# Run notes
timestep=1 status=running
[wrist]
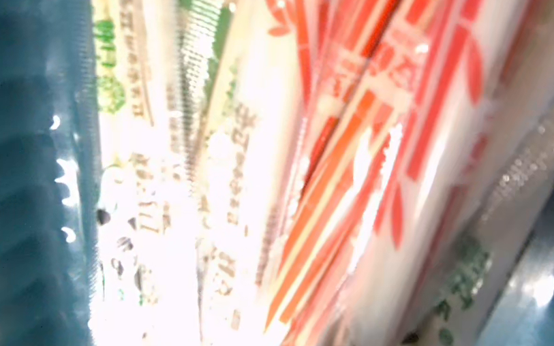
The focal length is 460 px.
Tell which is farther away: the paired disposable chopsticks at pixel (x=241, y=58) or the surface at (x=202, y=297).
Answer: the surface at (x=202, y=297)
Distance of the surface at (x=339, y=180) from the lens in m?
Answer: around 0.084 metres
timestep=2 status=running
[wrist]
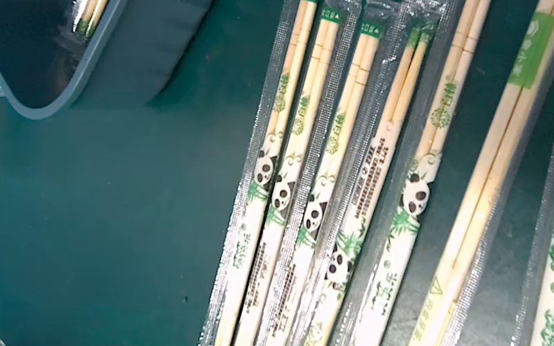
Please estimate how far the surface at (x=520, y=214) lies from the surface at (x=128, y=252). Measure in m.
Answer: around 0.241 metres
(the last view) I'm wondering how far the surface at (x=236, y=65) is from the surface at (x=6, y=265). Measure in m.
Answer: around 0.276 metres
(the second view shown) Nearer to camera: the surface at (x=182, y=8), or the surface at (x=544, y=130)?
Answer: the surface at (x=544, y=130)
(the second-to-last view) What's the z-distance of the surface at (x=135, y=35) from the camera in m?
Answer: around 0.088 metres
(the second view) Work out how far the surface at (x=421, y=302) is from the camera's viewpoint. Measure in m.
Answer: around 0.199 metres
